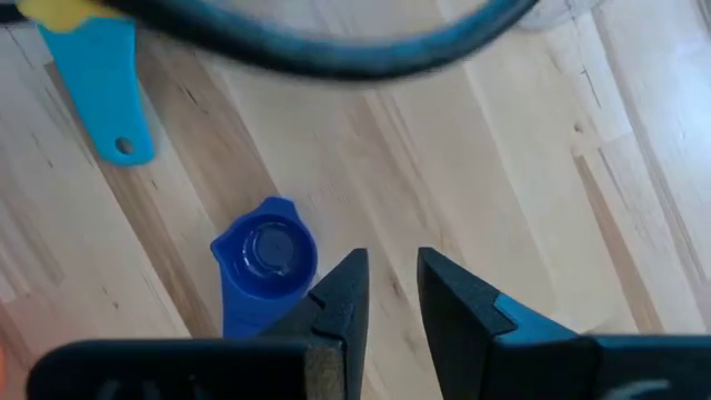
Report the depth value at pixel (x=673, y=107). In m, please. Leave out the unit.
0.233
What depth does the camera see pixel (x=207, y=175) at (m)? Leave out the unit.
0.215
Give me the depth of pixel (x=492, y=233). In m, please. Leave out the unit.
0.232
